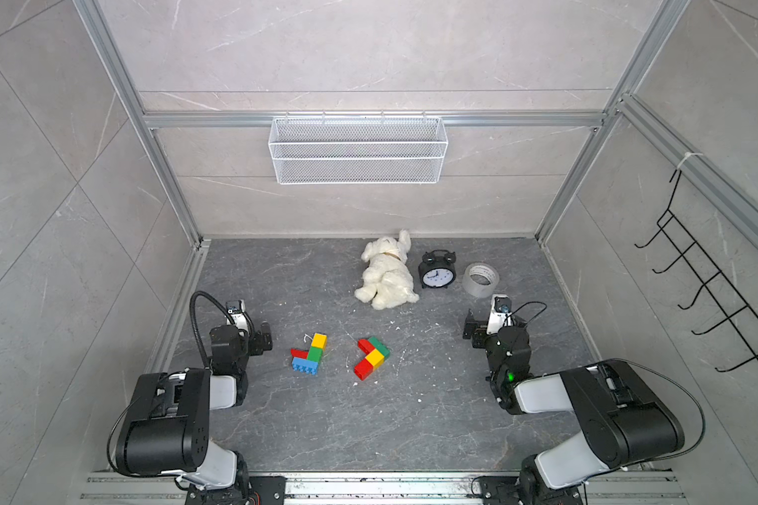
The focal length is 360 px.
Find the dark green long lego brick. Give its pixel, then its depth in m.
(377, 345), 0.947 m
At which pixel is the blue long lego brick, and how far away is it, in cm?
(301, 364), 91.5 cm
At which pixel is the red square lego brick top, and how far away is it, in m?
(364, 368), 0.913 m
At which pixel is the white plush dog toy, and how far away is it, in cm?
(387, 284), 98.8 cm
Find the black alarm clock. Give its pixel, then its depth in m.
(437, 268), 1.037 m
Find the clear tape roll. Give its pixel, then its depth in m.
(480, 279), 1.113 m
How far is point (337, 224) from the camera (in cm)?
123.3
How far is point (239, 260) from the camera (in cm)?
117.1
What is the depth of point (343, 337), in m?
0.99
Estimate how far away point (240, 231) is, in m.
1.26
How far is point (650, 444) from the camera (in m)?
0.45
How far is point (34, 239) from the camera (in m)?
0.65
